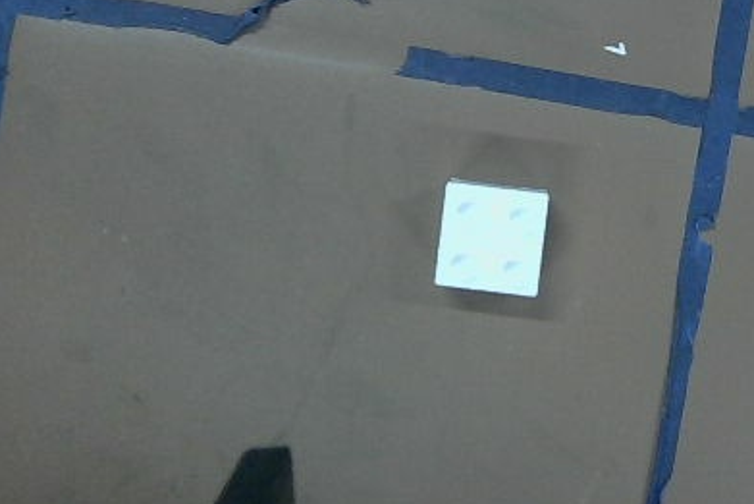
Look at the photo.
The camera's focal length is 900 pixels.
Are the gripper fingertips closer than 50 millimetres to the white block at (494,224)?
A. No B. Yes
A. No
